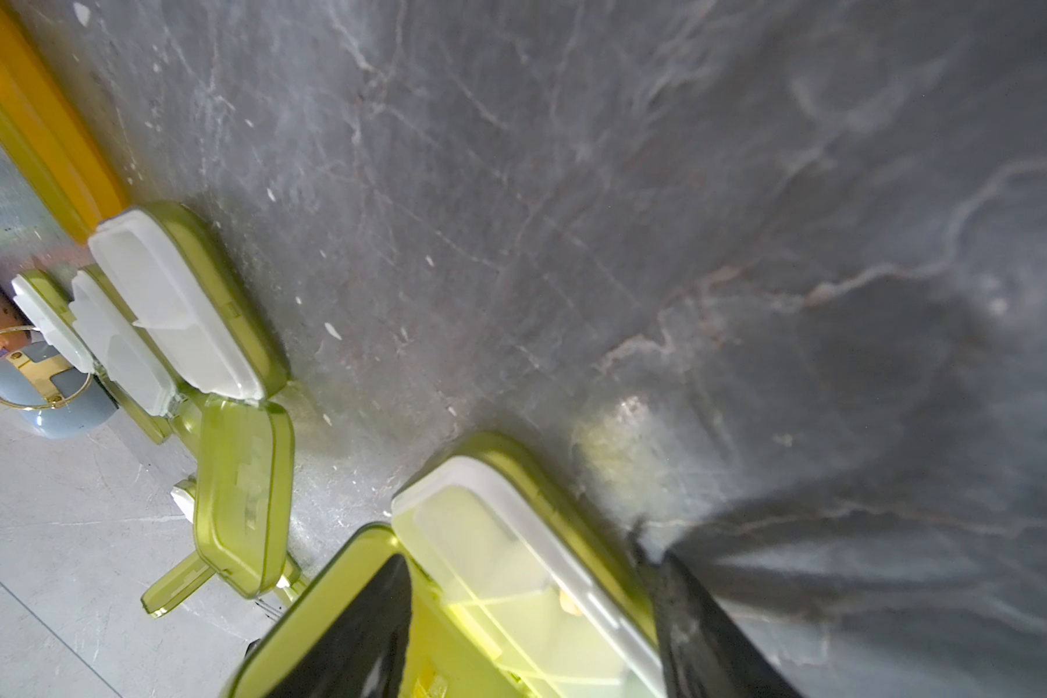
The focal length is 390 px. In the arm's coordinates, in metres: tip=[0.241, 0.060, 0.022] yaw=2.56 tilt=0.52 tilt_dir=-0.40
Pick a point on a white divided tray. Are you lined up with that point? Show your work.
White divided tray: at (513, 568)
Where the gripper would land: (543, 569)
Error right in the picture ≈ -0.008 m
Error up in the picture ≈ -0.005 m
Picture right, in the arm's axes = (cos(yaw), sin(yaw)) = (cos(2.56), sin(2.56)) = (-0.836, 0.549)
Picture up, in the arm's axes = (-sin(yaw), cos(yaw)) = (-0.549, -0.836)
Move = error right × picture right + error up × picture up = -0.008 × (-0.836, 0.549) + (-0.005) × (-0.549, -0.836) = (0.009, 0.000) m
Goal = tip + move = (0.241, 0.060) + (0.009, 0.000) = (0.250, 0.060) m
Distance to move = √(0.009² + 0.000²) = 0.009 m
Lined up (within 0.02 m)? 0.009 < 0.02, so yes
